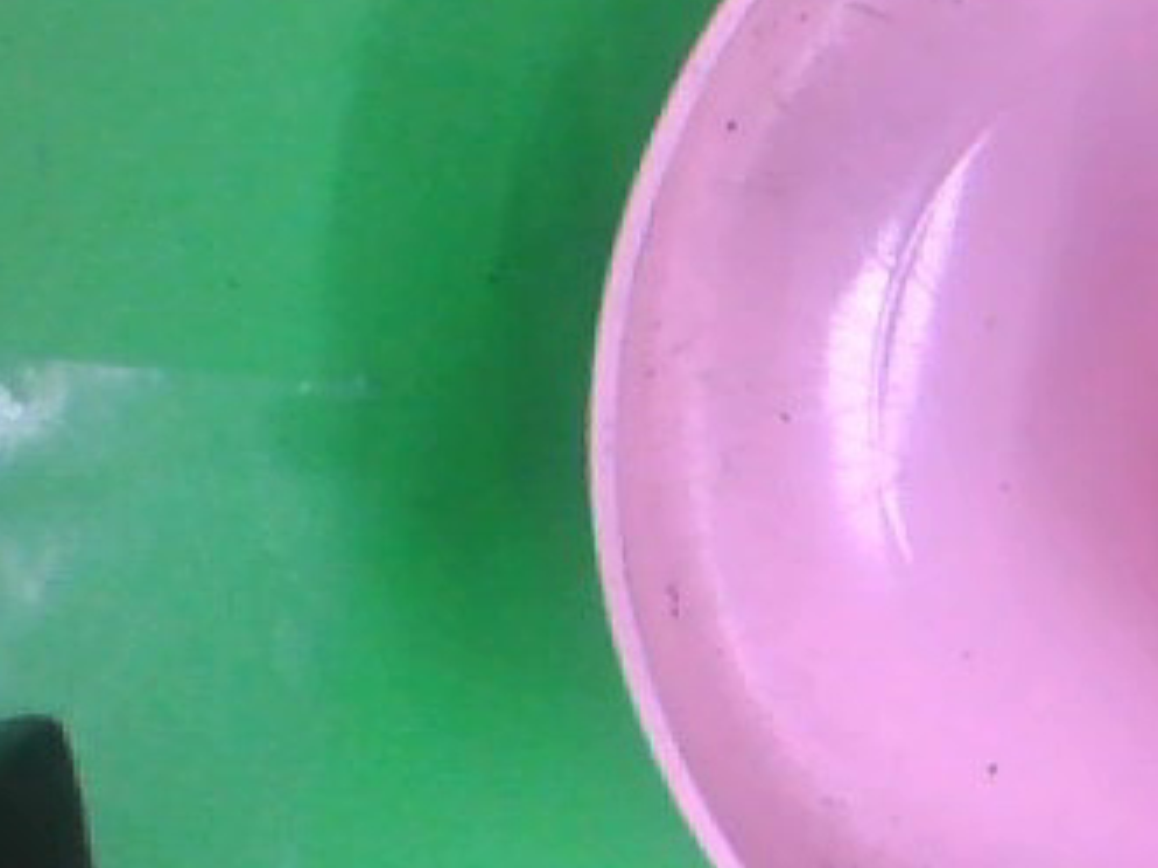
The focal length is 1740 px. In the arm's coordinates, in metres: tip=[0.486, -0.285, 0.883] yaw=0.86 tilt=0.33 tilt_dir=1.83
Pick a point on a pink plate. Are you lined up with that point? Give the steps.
Pink plate: at (942, 460)
Where the gripper would land: (471, 504)
Gap right in the image ≈ 0.066 m
Gap up in the image ≈ 0.006 m
Image right, in the arm's axes = (cos(yaw), sin(yaw)) = (cos(0.86), sin(0.86)) = (0.652, 0.758)
Image up, in the arm's axes = (-sin(yaw), cos(yaw)) = (-0.758, 0.652)
Move = gap right · image right + gap up · image up = 0.066 · (0.652, 0.758) + 0.006 · (-0.758, 0.652) = (0.038, 0.054) m
Goal = tip + move = (0.486, -0.285) + (0.038, 0.054) = (0.524, -0.231) m
Length of the move = √(0.038² + 0.054²) = 0.066 m
Lined up (within 0.02 m)? 0.066 ≥ 0.02, so no
